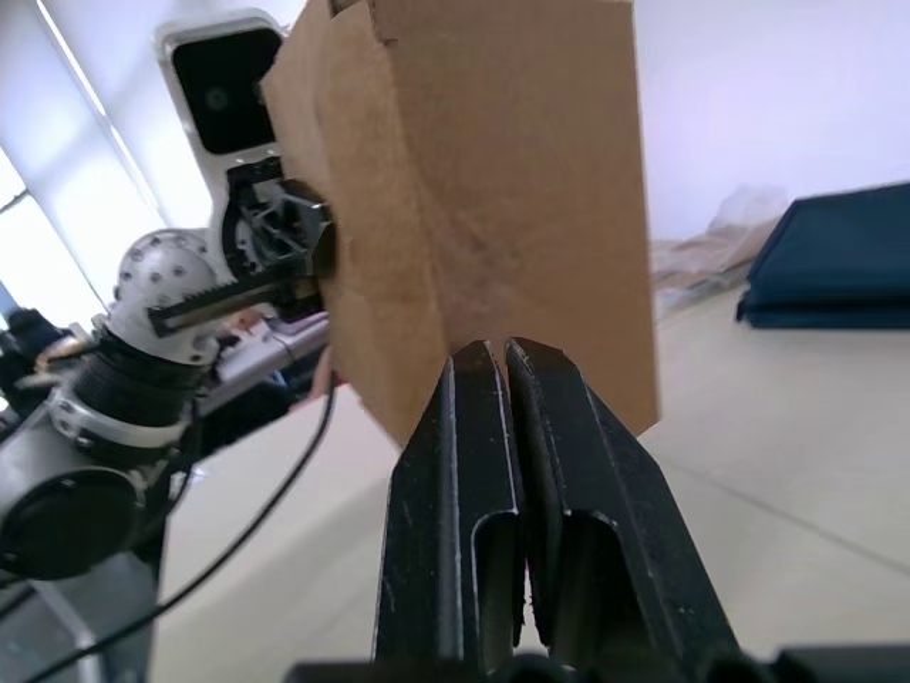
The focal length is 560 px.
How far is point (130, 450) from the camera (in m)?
0.273
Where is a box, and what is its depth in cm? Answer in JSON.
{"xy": [465, 134], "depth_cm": 9.7}
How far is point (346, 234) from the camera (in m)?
0.132
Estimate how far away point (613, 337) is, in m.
0.132
